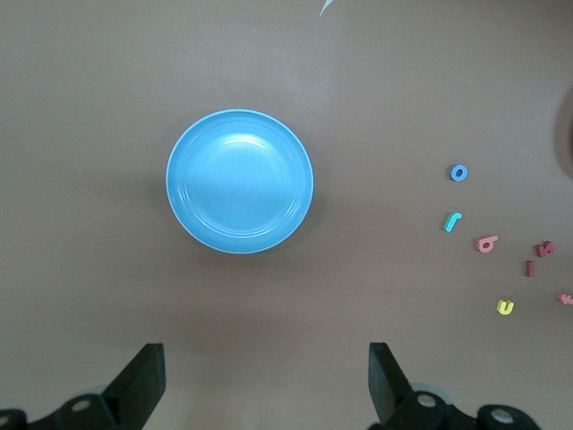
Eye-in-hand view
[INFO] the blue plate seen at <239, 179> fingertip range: 0.346 m
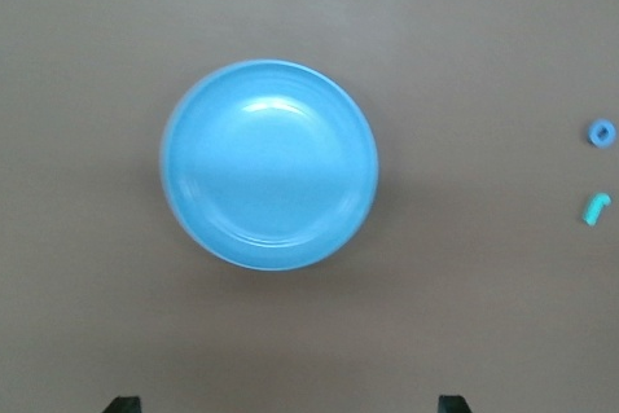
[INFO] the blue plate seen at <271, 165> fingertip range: 0.338 m
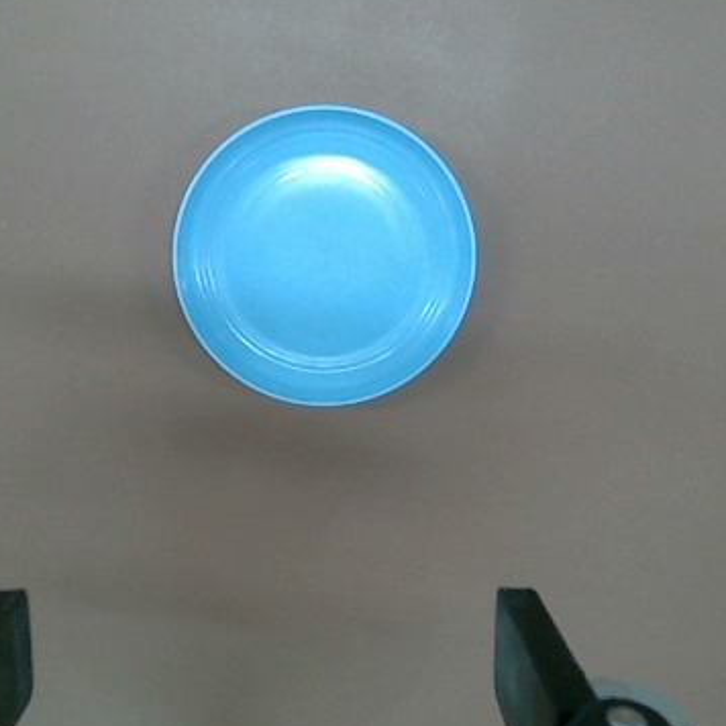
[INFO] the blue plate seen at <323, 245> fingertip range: 0.381 m
